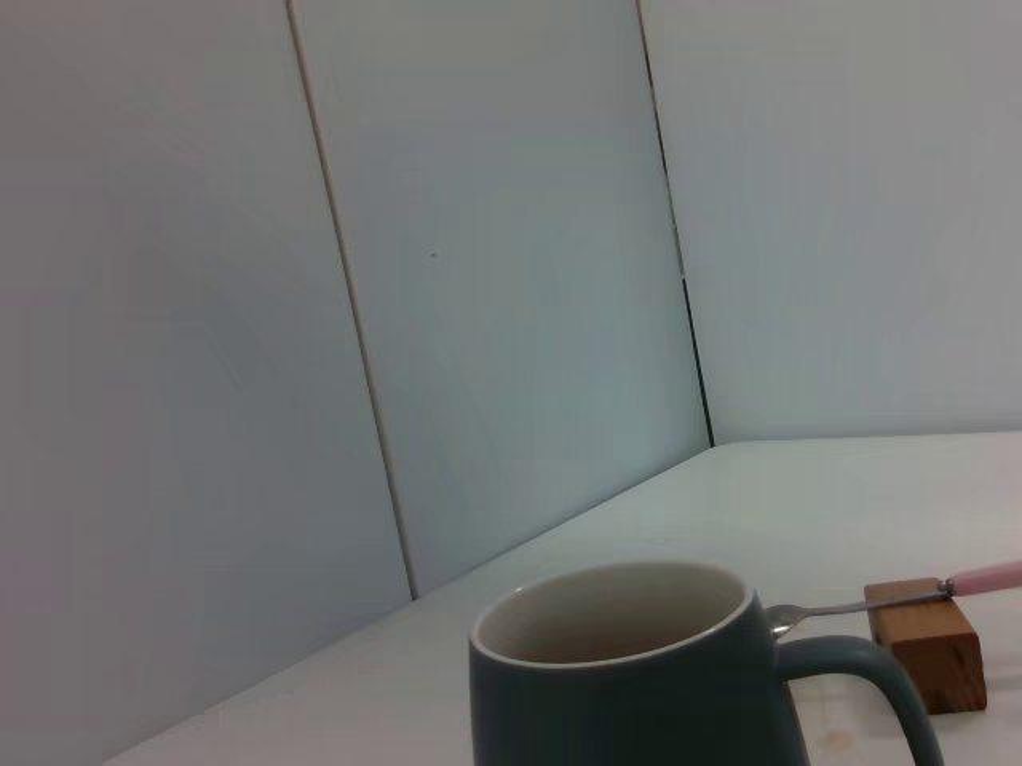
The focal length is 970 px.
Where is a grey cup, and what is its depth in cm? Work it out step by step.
Location: (639, 679)
Edge pixels: (470, 663), (898, 663)
Size in the image = 898 - 470 = 428 px
Real size ≈ 10.2 cm
Distance = focal length × real size / size in the image = 970 × 10.2 / 428 = 23.1 cm
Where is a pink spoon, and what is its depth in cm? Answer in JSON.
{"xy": [984, 580], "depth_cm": 36.1}
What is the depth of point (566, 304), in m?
0.71
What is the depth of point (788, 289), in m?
0.78
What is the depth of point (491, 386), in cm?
64.4
